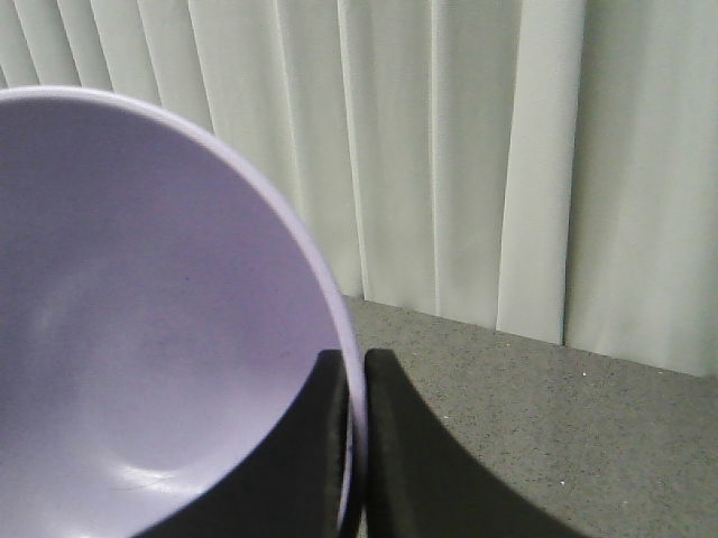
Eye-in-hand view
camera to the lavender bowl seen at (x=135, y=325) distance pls 6.9 inches
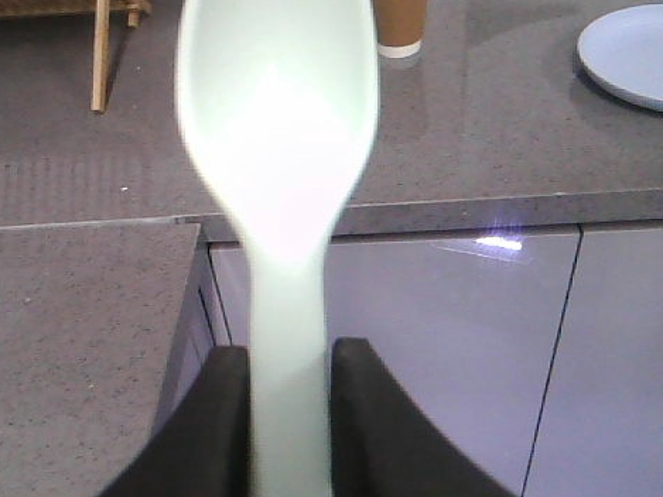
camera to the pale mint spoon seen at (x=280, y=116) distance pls 5.8 inches
